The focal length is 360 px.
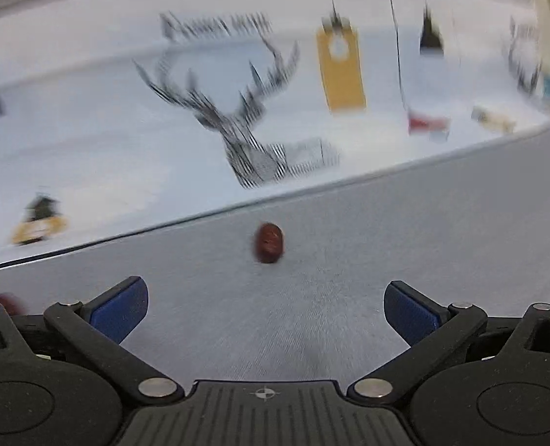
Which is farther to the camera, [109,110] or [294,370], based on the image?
[109,110]

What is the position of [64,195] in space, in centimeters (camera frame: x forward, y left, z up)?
(33.4, 21.8, 2.6)

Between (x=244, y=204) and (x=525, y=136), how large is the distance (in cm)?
44.1

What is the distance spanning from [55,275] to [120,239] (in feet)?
0.217

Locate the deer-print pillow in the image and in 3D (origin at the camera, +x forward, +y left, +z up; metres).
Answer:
(249, 122), at (0.408, 0.029, 0.115)

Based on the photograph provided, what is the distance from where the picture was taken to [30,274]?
0.841 feet

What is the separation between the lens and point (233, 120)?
403 mm

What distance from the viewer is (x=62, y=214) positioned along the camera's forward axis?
0.316 m

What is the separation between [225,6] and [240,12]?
19mm

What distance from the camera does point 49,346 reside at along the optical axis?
0.077 m

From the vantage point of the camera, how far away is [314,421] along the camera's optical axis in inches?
2.05

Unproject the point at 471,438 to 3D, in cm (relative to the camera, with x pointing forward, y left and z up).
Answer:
(4.3, -3.0, -3.4)

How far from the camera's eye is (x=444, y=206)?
32.5 cm

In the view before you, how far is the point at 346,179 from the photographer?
36.2 centimetres

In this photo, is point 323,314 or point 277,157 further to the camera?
point 277,157

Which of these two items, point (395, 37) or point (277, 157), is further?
point (395, 37)

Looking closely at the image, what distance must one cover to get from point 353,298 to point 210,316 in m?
0.098

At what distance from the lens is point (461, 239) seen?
0.946 ft
